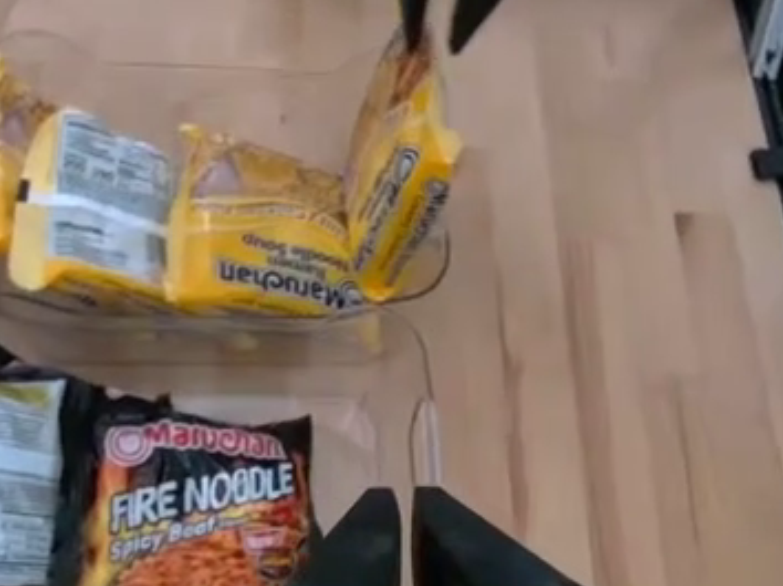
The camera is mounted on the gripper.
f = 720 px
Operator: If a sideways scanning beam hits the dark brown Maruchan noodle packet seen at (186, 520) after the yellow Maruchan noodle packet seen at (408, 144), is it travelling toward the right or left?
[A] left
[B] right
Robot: A
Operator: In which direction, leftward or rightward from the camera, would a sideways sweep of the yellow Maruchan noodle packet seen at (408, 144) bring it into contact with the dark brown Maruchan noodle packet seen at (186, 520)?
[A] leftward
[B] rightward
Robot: A
